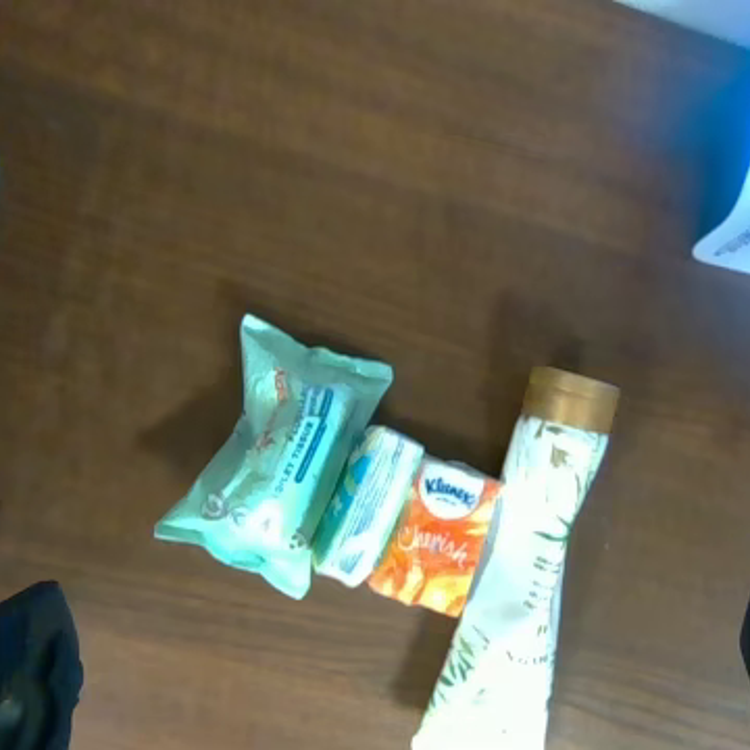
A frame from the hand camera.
Depth of the mint wipes pack at <248, 513> from the viewer? I need it in cm. Roughly is fine. Return JSON. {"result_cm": 32}
open gripper how much for the orange Kleenex pack at <434, 553>? I need it in cm. Roughly is fine. Return JSON. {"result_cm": 4}
Measure the orange Kleenex pack at <434, 553> for me, longest side. I need it in cm. Roughly is fine. Return JSON. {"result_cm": 7}
